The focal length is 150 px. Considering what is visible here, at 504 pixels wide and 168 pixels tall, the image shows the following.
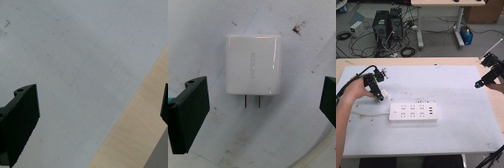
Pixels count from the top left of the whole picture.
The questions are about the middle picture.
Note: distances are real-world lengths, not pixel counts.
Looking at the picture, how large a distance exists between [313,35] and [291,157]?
130 millimetres

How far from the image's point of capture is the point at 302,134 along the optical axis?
16.1cm

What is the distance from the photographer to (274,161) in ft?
0.554

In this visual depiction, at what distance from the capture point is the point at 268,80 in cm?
12.5

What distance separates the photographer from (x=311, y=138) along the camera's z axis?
16.2 centimetres

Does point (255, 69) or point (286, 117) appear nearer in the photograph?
point (255, 69)

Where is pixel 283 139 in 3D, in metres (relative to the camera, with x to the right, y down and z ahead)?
(0.033, 0.060, 0.163)

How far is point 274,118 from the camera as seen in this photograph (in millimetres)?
159

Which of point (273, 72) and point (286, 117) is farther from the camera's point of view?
point (286, 117)

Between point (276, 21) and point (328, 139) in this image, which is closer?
point (276, 21)

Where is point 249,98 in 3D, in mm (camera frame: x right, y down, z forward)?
(-3, 15, 156)

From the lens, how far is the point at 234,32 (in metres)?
0.144

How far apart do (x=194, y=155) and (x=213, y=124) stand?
4.6 cm

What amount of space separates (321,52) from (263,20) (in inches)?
2.48

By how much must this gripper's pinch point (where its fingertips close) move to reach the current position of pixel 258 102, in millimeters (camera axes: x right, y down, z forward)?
(-2, 12, 43)

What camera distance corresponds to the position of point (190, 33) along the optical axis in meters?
0.146

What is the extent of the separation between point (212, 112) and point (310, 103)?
102 millimetres

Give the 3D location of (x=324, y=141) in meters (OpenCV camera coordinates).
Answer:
(0.077, 0.061, 0.161)

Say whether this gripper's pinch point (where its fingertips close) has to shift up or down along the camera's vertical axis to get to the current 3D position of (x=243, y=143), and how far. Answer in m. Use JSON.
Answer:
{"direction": "down", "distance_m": 0.057}

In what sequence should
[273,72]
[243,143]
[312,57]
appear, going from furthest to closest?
[243,143], [312,57], [273,72]

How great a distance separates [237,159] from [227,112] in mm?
57

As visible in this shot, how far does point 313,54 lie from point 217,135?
0.424 ft

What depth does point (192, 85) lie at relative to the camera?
0.093 metres

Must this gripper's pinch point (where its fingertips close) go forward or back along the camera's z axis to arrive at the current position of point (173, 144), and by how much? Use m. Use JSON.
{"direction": "back", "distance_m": 0.041}

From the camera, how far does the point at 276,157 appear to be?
0.551 ft

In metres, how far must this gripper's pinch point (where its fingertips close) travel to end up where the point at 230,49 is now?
0.045

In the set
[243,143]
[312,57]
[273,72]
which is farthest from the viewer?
[243,143]
